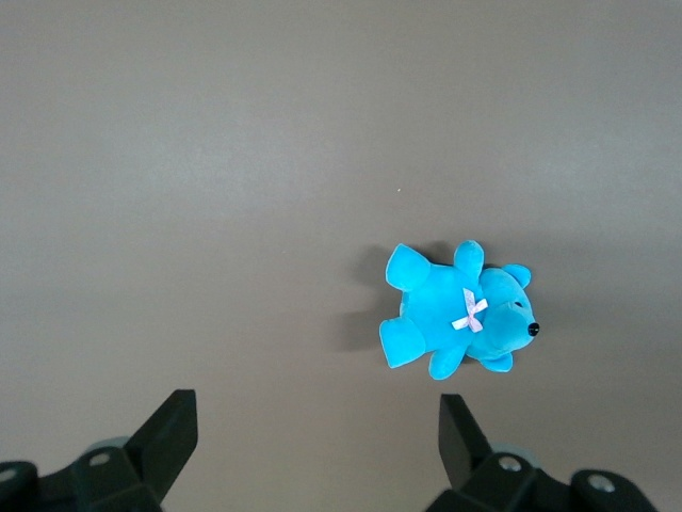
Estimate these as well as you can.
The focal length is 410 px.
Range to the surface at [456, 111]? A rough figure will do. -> 512 mm
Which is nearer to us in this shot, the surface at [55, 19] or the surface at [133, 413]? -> the surface at [55, 19]
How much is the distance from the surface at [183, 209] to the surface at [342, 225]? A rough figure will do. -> 211 mm
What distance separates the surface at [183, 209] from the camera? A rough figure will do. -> 544 mm
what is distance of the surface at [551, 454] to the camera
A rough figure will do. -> 581 mm
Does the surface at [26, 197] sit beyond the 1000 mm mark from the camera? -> no
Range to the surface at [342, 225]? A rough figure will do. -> 540 mm
